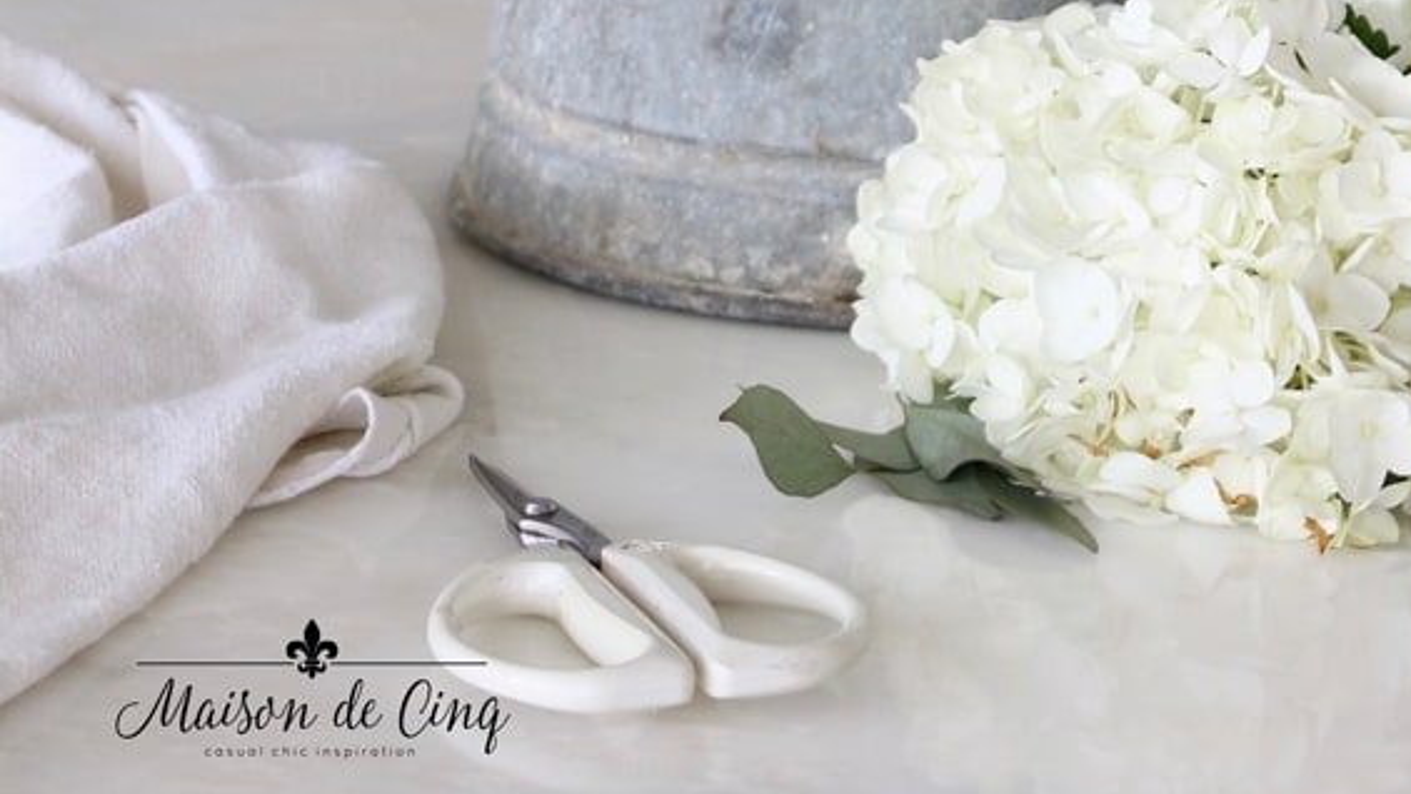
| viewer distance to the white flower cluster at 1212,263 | 42.5 inches |
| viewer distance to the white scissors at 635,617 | 40.9 inches |
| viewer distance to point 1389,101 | 43.6 inches |
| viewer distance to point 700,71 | 48.3 inches |
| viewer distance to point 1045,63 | 44.0 inches |
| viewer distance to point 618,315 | 48.7 inches |
